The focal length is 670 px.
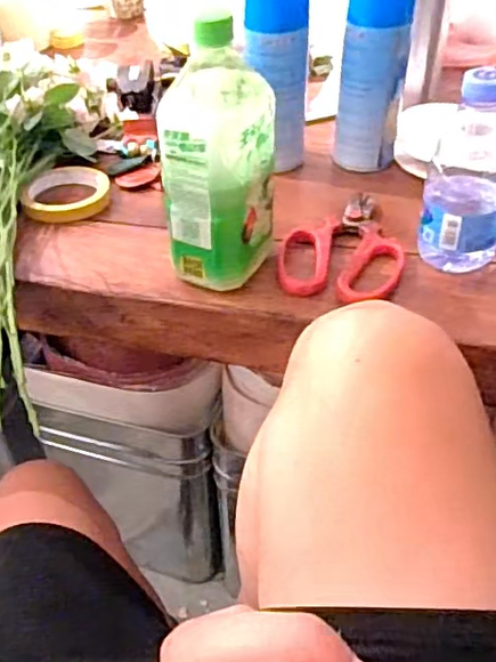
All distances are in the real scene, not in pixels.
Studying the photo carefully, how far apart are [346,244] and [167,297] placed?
0.172 metres

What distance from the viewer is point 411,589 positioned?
0.412 meters

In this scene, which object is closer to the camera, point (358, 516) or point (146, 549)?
point (358, 516)

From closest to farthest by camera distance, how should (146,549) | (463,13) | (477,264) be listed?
(477,264) → (463,13) → (146,549)

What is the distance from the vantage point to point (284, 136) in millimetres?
730

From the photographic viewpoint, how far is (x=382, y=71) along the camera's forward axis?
67.1cm

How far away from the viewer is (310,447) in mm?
441

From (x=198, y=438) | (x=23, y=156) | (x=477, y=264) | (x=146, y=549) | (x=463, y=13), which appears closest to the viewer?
(x=477, y=264)

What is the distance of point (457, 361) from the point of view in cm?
46.8

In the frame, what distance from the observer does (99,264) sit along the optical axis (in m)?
0.629

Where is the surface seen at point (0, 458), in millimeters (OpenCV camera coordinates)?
(-414, 213, 1075)

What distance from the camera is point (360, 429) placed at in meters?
0.434

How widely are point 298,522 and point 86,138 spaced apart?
0.531 metres

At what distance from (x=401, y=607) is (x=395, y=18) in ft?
1.691

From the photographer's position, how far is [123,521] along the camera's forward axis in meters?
1.197

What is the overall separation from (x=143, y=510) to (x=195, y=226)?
30.99 inches

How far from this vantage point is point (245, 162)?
1.701 ft

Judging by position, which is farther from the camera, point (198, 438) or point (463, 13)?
point (463, 13)

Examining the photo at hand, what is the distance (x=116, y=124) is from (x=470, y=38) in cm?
53.8

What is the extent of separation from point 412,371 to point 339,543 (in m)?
0.118

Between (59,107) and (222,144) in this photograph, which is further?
(59,107)

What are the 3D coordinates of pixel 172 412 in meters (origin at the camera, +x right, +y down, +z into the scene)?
(-0.102, 0.109, 0.891)

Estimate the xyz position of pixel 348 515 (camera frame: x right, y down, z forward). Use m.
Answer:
(0.061, 0.115, 0.429)
